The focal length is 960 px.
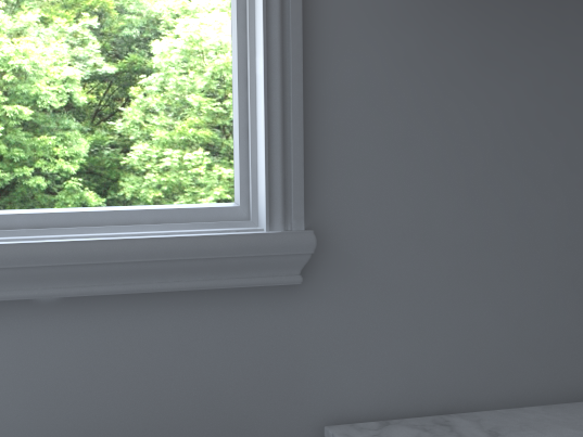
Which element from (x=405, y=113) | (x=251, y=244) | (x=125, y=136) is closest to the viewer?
(x=251, y=244)

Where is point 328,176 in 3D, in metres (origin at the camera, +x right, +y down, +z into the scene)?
(0.07, -0.08, 1.76)

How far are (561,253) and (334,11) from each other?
0.65 meters

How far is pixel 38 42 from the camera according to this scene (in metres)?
13.7

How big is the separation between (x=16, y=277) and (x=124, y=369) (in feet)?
0.83

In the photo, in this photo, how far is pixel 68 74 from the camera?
45.2 ft

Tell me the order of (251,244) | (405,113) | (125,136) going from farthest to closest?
(125,136) → (405,113) → (251,244)

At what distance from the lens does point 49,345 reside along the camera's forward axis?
1.62 m

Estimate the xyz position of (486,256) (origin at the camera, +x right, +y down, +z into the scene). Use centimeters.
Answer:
(37, 7, 187)

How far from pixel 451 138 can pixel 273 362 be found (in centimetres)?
53

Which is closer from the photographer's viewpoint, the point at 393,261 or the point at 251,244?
the point at 251,244

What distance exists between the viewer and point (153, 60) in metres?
14.0

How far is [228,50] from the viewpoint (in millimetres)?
14182

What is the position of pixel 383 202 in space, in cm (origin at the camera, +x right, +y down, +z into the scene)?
(17, -3, 180)

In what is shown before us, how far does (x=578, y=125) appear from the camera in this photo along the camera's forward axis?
6.29 ft

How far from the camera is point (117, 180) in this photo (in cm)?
1377

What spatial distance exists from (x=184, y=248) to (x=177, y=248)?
0.04 ft

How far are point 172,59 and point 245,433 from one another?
12.7 metres

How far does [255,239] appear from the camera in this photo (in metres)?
1.67

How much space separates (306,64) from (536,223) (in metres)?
0.56

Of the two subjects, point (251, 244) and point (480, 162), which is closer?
point (251, 244)

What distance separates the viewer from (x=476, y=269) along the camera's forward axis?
187 centimetres
